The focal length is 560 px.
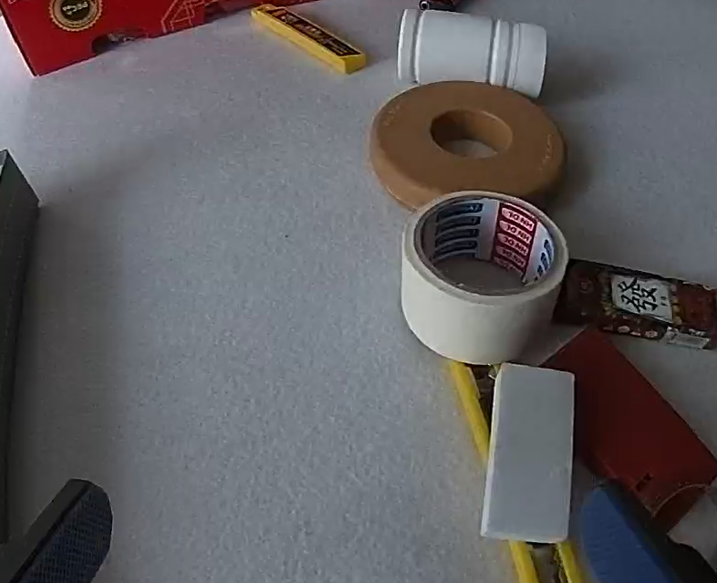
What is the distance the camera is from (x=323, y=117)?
257 mm

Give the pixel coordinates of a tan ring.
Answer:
(466, 146)

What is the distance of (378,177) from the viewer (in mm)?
219

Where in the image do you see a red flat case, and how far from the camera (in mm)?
(633, 424), 154 mm

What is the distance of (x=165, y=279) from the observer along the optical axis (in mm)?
207

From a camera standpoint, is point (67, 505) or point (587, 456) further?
point (587, 456)

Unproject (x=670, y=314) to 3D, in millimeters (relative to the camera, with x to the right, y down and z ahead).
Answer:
(110, 7, 176)

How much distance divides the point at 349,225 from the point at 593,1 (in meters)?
0.268

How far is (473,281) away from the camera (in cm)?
19.7

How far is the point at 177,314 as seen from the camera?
197 mm

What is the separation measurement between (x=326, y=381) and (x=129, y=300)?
8.4 cm

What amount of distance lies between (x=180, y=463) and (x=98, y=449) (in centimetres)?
3.1

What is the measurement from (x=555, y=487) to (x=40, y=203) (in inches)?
9.83

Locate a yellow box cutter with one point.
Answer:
[309,36]

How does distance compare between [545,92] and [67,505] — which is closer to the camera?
[67,505]

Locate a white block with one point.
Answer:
[528,452]

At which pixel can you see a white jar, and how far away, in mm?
(473, 50), 236 mm

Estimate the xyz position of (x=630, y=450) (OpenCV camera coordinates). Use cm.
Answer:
(8.2, 4.6, 14.9)

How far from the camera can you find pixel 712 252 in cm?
20.2

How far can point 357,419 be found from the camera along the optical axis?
0.171 m

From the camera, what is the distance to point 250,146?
0.248 m

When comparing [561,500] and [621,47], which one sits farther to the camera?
[621,47]

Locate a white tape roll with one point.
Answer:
[483, 278]
